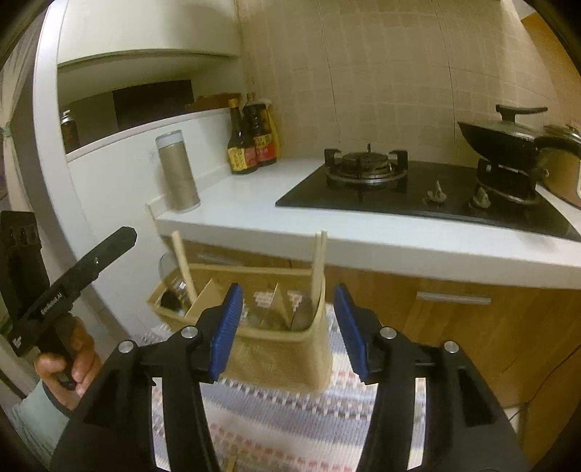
### Looking at this photo, what's the depth of pixel 236,295?
105 mm, roughly.

### How far away does pixel 256,75 sit from the point where this was shot?
Somewhere near 750 mm.

### Of pixel 412,364 and pixel 304,261, which has the smaller depth?
I'd say pixel 412,364.

### For this photo, is pixel 366,333 or pixel 336,271 closer to the camera?
Pixel 366,333 is in front.

### How far off is pixel 249,123 from whoever took this picture?
I'd say 721 mm.

### Any idea how far pixel 336,271 is from pixel 366,333?
The distance is about 271 mm.

### Please estimate how far pixel 304,261 lies from pixel 256,75.
About 825 mm apart.

